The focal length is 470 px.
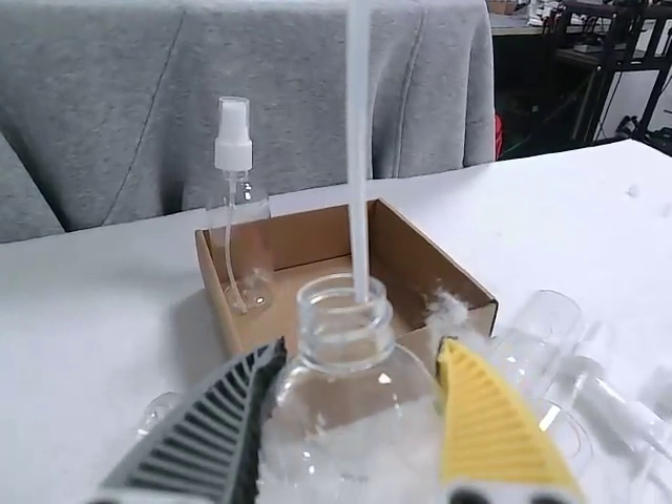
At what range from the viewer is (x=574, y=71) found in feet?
6.614

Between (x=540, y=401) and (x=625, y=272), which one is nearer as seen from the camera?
(x=540, y=401)

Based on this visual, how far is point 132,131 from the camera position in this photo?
0.404 meters

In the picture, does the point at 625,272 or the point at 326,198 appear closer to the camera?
the point at 625,272

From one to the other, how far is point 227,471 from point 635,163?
65.5 cm

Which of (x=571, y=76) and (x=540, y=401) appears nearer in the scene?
(x=540, y=401)

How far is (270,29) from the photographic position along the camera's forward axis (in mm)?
395

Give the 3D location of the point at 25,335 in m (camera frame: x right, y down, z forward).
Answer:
(-0.221, 0.058, 0.336)

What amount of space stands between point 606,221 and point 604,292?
0.126 metres

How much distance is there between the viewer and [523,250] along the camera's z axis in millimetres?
423

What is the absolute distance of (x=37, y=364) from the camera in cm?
31.2

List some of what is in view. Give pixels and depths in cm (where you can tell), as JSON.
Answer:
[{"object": "open bottle", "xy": [347, 390], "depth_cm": 10.2}, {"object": "thin dip tube", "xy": [357, 147]}]

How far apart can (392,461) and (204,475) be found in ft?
0.125

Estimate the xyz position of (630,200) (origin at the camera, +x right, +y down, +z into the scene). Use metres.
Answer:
(0.309, -0.056, 0.504)

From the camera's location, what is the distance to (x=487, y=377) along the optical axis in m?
0.101

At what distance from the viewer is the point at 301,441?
100mm

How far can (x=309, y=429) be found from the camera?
0.330 feet

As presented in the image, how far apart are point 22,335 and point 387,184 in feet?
1.230
